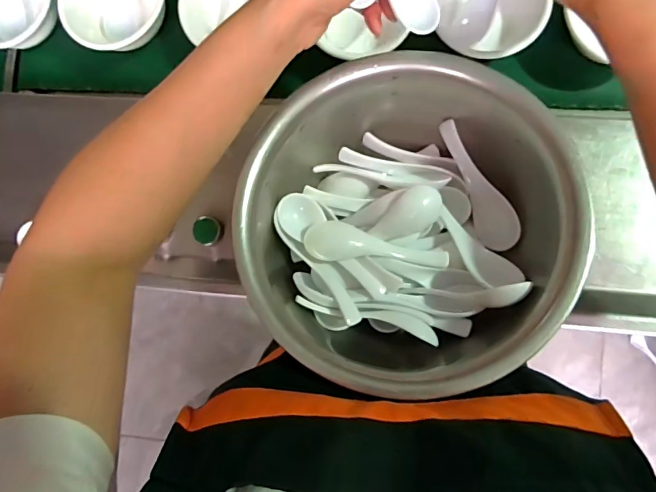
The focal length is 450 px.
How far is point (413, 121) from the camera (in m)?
0.31
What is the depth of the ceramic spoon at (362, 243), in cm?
37.4
